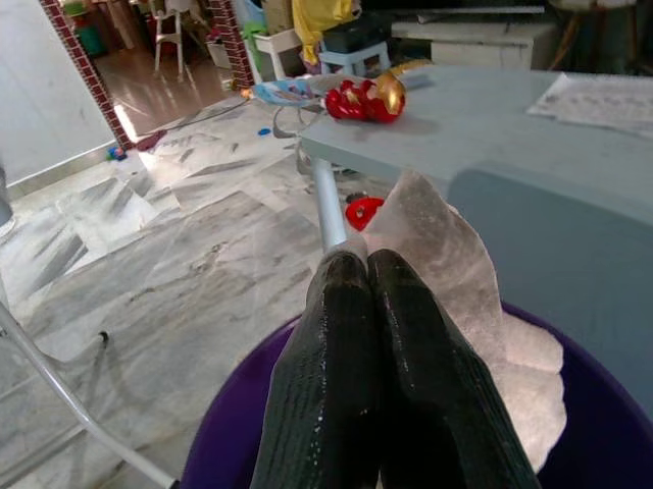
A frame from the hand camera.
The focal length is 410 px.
Work out how far the limp white tissue at [464, 276] is from the camera's viewpoint.
=> 11.0 cm
Give the depth of the spot at pixel [17, 449] relative to the camera.
=> 100.7 cm
the spot at pixel [473, 82] further from lens than the spot at pixel [500, 133]
=> Yes
Please determine whether the spot at pixel [612, 422] is closer to the camera than the spot at pixel [198, 384].
=> Yes
How far does the spot at pixel [128, 443] lie from the point of view of this shot?
=> 96.3 cm
From this vantage point, how far off is the spot at pixel [196, 257]?
=> 146.9 cm
how far is the limp white tissue at [464, 276] from the spot at pixel [128, 443] in real life
=> 109.4 cm
